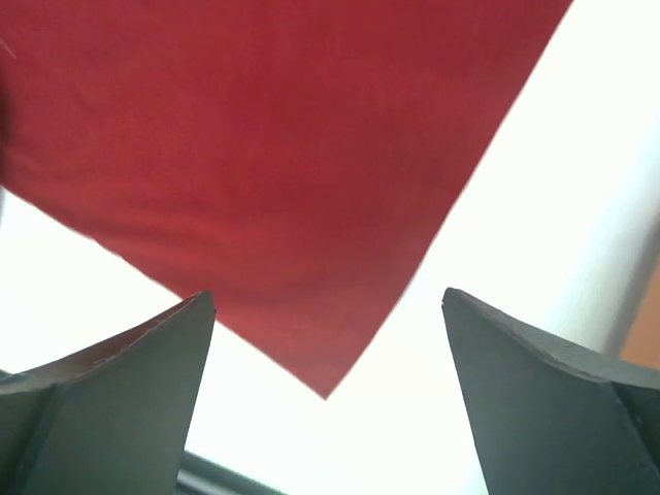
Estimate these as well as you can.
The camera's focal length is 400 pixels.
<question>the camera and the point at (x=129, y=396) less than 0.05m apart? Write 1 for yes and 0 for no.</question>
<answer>0</answer>
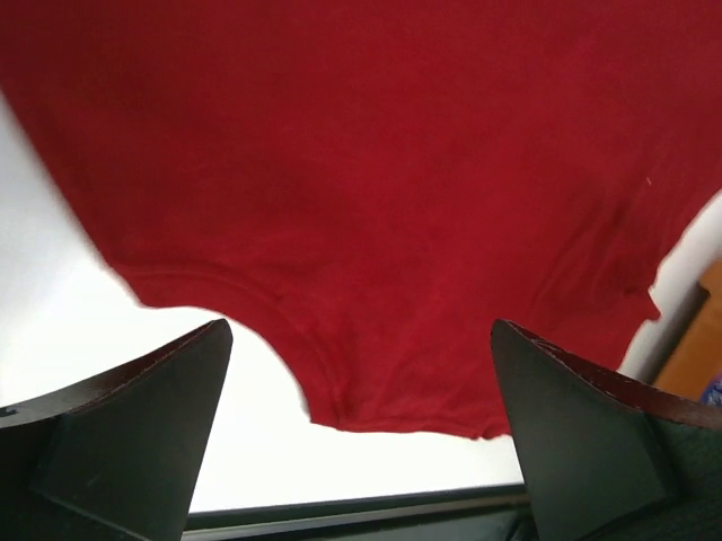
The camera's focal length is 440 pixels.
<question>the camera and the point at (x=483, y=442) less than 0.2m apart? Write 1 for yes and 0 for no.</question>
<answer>0</answer>
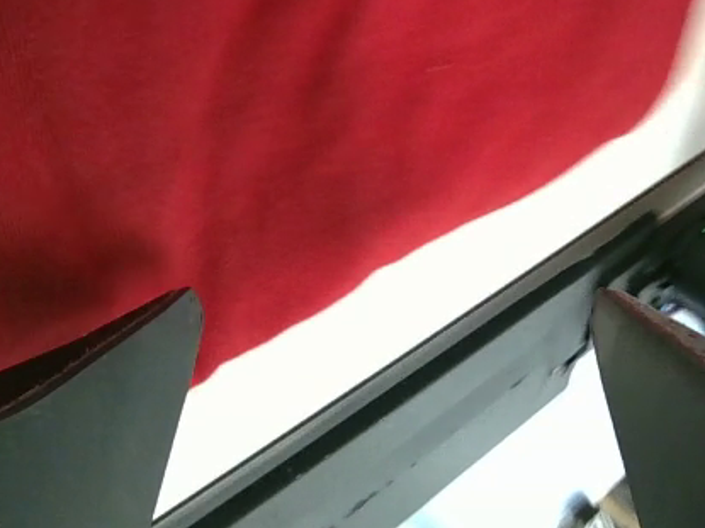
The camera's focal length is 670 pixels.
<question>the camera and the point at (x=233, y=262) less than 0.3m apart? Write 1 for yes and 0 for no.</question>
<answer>1</answer>
